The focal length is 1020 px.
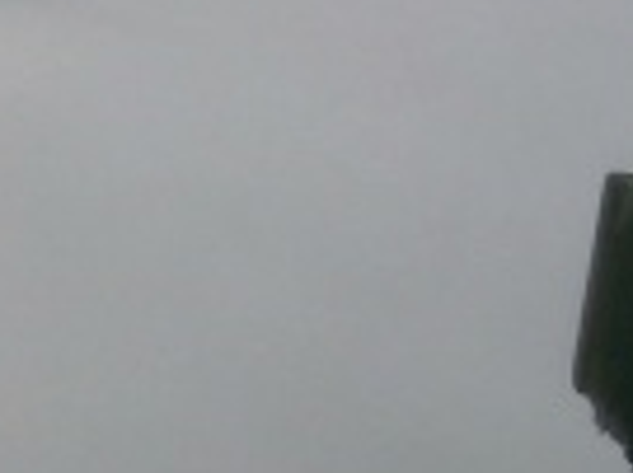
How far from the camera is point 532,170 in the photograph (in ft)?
1.154

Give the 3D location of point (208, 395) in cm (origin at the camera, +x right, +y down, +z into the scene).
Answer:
(-3.0, 4.3, 27.7)

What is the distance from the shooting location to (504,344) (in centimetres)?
29.6

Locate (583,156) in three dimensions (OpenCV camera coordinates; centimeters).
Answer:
(8.6, -2.7, 35.8)

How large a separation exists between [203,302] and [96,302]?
3.2 cm

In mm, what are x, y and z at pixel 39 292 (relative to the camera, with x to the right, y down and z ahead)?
(-83, 17, 300)

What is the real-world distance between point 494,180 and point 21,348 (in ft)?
0.530

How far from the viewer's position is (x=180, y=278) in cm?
30.8

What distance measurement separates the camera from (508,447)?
0.271 meters

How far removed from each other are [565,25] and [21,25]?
21.9 centimetres

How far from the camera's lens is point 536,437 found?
10.80 inches

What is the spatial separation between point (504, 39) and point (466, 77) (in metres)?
0.032

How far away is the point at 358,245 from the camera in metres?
0.322

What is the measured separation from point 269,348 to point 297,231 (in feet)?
0.161

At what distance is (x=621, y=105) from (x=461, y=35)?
0.220 ft

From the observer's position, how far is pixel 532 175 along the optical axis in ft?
1.150

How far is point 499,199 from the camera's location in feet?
1.118

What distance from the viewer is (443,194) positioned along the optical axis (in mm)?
341
